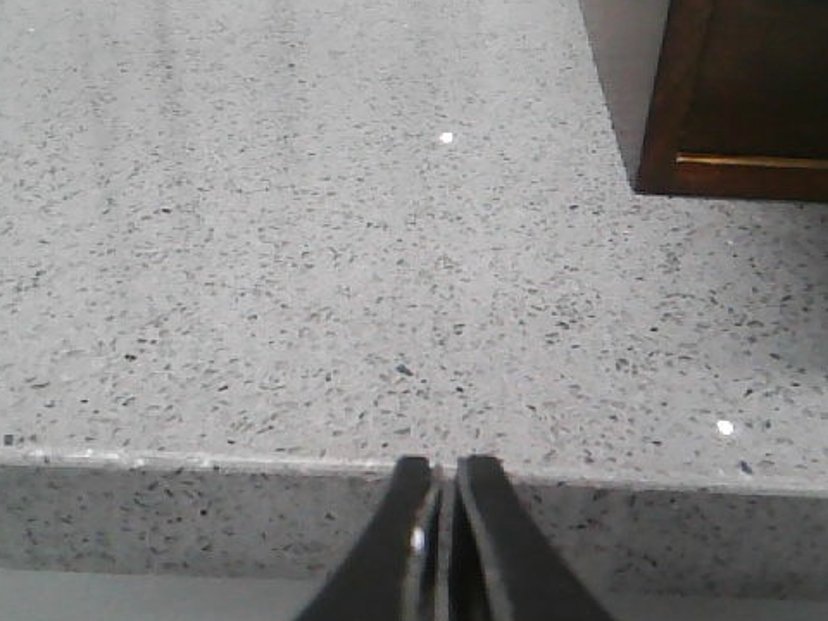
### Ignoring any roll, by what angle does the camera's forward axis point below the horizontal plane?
around 38°

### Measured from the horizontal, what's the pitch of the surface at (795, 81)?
around 86°

